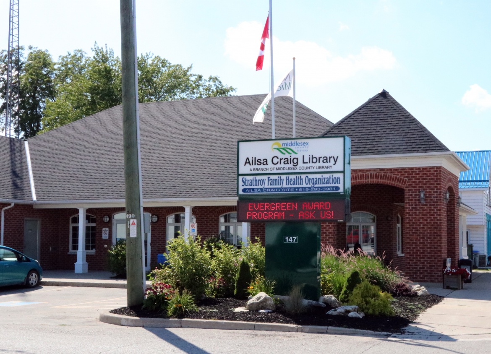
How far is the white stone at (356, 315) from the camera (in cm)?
1116.4
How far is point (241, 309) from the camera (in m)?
11.844
